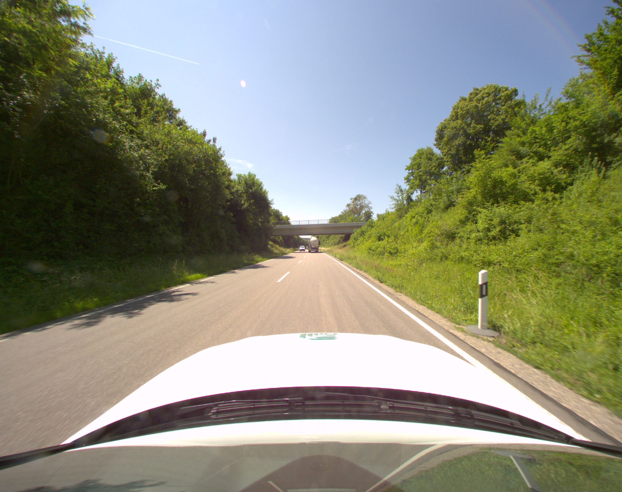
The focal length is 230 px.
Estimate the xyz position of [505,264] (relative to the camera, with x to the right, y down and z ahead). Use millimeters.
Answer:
(6992, 740, 8584)

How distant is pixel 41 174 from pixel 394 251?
22861 mm

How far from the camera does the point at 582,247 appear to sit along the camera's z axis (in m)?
6.68

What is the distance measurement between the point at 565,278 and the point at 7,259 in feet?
59.4

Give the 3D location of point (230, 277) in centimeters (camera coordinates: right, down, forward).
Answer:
(-442, 170, 1217)

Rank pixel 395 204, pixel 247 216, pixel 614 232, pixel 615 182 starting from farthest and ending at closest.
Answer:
pixel 395 204 → pixel 247 216 → pixel 615 182 → pixel 614 232

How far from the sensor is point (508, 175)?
40.0ft

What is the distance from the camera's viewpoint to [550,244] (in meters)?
7.73

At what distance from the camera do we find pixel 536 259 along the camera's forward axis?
7892 millimetres

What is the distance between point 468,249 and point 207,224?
68.0 ft

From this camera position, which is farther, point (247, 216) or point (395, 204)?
point (395, 204)

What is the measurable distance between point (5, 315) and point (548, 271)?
14.6m

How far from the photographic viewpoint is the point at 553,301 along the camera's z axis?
5.73 meters

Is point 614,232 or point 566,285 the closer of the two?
point 566,285

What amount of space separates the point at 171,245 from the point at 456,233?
757 inches

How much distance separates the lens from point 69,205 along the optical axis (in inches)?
390

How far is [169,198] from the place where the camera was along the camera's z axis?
61.3ft

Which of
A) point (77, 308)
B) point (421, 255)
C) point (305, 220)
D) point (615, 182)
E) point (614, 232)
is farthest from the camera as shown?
point (305, 220)

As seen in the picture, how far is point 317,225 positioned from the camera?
59986 mm

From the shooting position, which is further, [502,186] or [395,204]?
[395,204]

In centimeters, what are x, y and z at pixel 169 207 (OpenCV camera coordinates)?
(-1039, -260, 1652)

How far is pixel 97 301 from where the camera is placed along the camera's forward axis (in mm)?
6870

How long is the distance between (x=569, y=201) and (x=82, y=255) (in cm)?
2100
